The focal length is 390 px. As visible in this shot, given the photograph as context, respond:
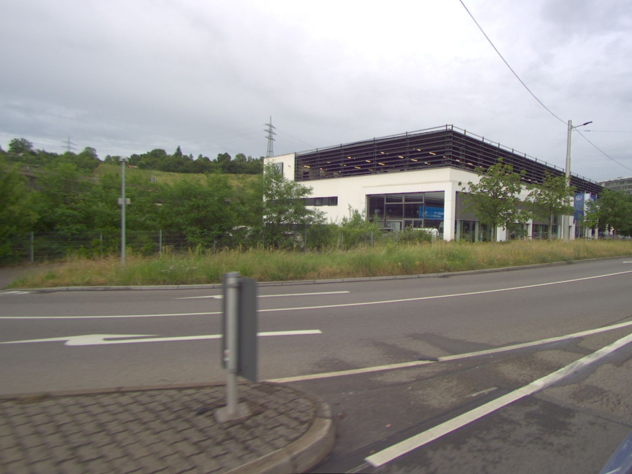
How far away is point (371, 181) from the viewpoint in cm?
5018

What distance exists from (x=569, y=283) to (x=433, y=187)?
3204 cm

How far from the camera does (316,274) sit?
45.5 feet

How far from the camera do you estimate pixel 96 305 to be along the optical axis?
887cm

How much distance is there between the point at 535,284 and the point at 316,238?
12.8 metres

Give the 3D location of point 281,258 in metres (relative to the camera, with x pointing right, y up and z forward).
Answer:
(-1.21, -0.73, 14.10)

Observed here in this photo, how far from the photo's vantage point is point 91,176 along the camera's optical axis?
19248 mm

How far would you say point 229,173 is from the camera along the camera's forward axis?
20135 mm

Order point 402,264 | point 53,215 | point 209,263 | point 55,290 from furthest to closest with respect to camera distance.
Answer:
point 53,215
point 402,264
point 209,263
point 55,290

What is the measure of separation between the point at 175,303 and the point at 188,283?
355 centimetres

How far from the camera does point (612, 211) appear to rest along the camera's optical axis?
4333cm

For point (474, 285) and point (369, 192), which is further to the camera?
point (369, 192)

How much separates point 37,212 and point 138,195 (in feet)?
13.5

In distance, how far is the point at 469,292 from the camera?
10.6 metres

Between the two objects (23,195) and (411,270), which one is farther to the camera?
(23,195)

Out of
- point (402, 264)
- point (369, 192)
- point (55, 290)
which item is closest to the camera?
point (55, 290)

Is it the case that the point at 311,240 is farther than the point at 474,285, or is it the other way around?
the point at 311,240

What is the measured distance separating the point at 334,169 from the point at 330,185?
12149 millimetres

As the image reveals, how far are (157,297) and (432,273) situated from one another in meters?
10.1

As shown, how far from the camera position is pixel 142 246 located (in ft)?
61.7

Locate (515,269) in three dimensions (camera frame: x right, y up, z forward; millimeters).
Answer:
(9069, -1440, 17486)

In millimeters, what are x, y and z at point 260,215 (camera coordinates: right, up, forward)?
(-2847, 1100, 20497)

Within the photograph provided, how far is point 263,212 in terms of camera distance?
20.2 m
